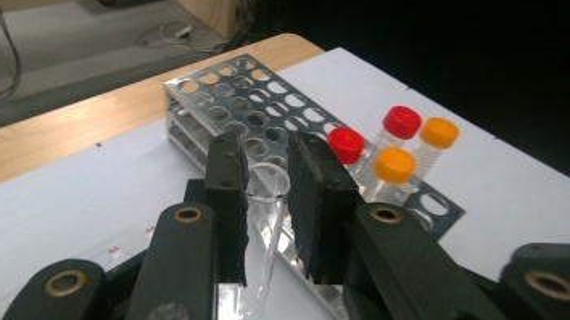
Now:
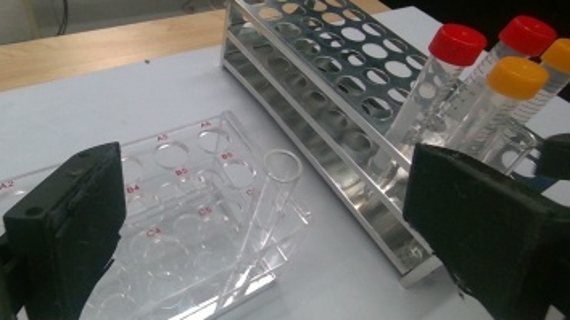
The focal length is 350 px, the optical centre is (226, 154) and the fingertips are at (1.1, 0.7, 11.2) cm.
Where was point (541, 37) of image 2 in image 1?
[410, 127]
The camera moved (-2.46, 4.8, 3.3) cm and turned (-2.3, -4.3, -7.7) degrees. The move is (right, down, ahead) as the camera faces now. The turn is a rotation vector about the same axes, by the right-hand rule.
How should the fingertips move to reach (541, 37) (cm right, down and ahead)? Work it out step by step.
Same point in image 1: (410, 127)
Lens distortion: small
With the camera's turn undone = (410, 127) rotated by (2.3, 4.3, 7.7) degrees = (448, 139)
Parallax in y = 139 - 37 = 102 px
Pixels from centre = 139 - 154 = -15 px
Depth = (focal length · move down - pixels from centre · move ahead) / parallax = (350 · 4.8 - (-15) · 3.3) / 102 = (1680 - (-49.5)) / 102 = 1729.5 / 102 = 17.0 cm
Right of the camera ≈ 15.5 cm
Down from the camera ≈ -5.8 cm
From the fingertips = (right, down, depth) - fingertips = (15.5, -5.8, 17.0) - (1.1, 0.7, 11.2) = (14.4, -6.5, 5.8) cm
If I closed now, would that point be between the fingertips? no
